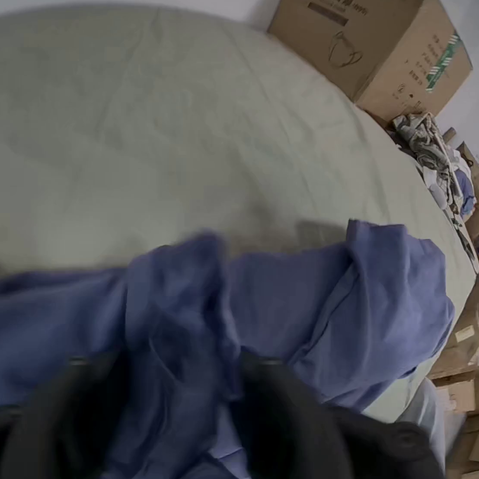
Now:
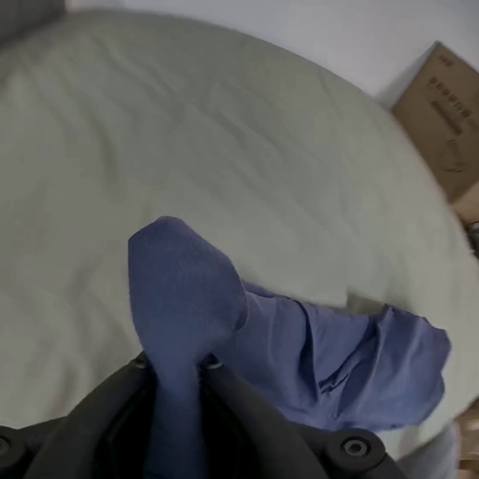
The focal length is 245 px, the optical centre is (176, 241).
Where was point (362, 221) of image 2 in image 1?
[127, 129]
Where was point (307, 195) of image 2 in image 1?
[16, 132]
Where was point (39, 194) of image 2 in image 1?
out of view
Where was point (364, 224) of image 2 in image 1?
[132, 132]
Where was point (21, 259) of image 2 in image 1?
out of view
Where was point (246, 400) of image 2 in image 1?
on the gripper
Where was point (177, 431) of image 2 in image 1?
on the gripper
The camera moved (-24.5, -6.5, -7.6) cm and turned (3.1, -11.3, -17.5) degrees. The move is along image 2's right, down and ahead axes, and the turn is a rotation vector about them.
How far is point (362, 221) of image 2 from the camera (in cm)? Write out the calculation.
Match in image 1: (127, 129)
Lens distortion: too large to triangulate
Estimated depth ≈ 29.3 cm
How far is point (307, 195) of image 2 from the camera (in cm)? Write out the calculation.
Match in image 1: (16, 132)
Lens distortion: too large to triangulate
Estimated depth ≈ 28.7 cm
